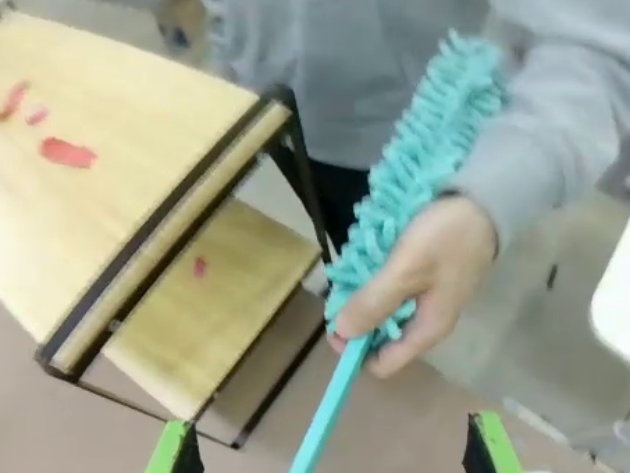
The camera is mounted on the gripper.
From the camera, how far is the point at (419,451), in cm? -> 50.2
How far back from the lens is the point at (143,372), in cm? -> 41.4
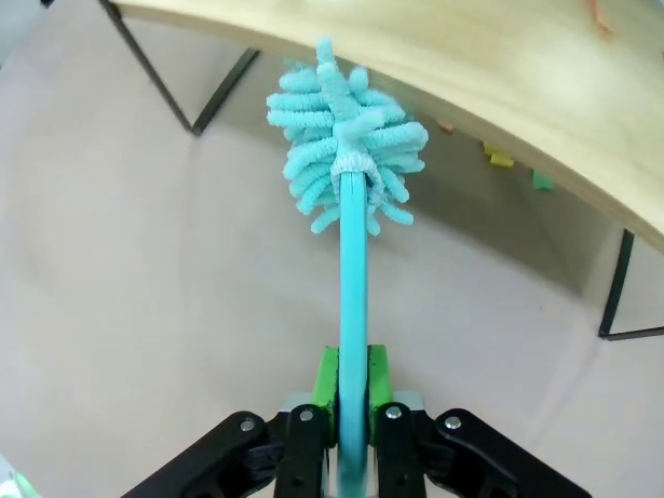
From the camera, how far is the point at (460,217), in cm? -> 29.9
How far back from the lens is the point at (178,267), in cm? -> 30.0
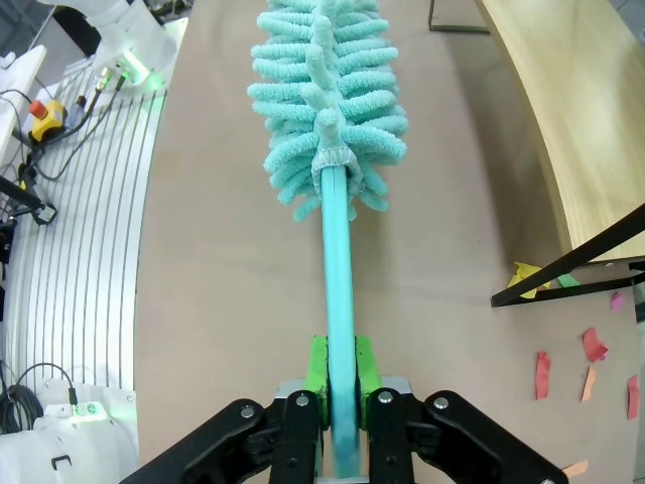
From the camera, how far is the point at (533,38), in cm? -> 24.2
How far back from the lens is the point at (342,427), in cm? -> 11.9
